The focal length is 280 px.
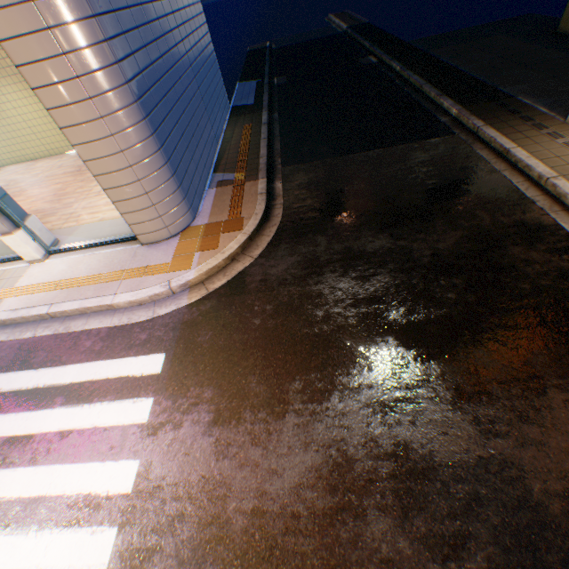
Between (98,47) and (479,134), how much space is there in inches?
333

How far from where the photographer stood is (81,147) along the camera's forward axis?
16.0ft

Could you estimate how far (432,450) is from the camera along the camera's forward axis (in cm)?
316

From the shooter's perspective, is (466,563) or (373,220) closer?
(466,563)

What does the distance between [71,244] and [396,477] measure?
8296 mm

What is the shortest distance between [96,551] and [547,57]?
16.8 m

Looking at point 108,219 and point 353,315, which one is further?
point 108,219

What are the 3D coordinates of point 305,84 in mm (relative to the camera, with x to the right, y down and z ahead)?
(998, -9537, 13594)

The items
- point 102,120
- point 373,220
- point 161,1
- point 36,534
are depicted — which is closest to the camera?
point 36,534

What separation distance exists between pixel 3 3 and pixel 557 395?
828 cm

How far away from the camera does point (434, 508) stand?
2.84 meters

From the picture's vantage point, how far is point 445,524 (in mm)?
2752

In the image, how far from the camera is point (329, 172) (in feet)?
25.2

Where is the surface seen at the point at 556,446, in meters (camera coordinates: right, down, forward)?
(2.85, 1.71, 2.99)

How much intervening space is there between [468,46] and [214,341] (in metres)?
16.3

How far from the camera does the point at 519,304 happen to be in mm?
4133

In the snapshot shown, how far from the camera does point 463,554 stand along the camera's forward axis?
102 inches

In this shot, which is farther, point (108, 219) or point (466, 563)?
point (108, 219)

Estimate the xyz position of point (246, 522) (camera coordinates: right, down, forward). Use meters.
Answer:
(-0.40, 2.54, 3.03)

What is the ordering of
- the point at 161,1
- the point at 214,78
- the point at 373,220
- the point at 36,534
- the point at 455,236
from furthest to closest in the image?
the point at 214,78 → the point at 161,1 → the point at 373,220 → the point at 455,236 → the point at 36,534

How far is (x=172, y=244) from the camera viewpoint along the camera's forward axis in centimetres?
633

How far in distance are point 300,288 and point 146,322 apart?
288cm

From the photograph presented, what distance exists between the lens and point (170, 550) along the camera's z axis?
299 cm
